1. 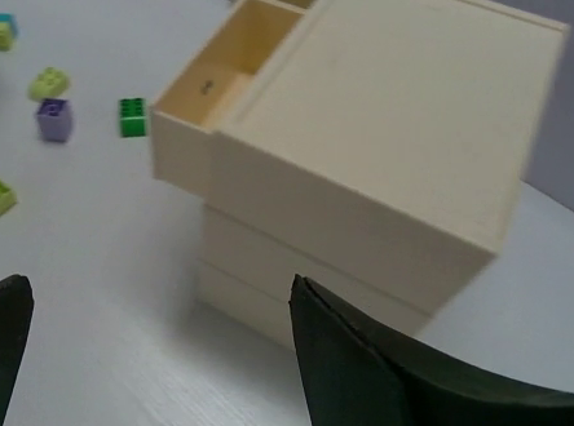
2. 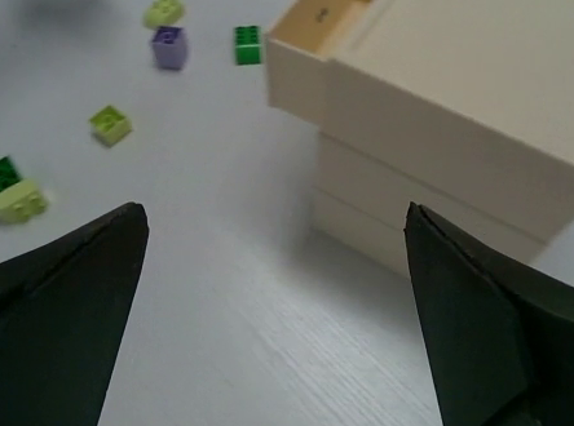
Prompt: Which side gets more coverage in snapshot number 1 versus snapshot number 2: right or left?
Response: Right

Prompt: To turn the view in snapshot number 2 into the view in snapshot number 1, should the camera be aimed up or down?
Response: Up

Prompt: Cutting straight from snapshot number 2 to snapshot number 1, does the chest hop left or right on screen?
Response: Left

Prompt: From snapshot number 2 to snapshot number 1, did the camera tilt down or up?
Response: Up

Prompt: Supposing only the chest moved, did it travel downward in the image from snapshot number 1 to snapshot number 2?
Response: No

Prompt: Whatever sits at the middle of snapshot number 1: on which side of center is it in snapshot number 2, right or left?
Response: Right

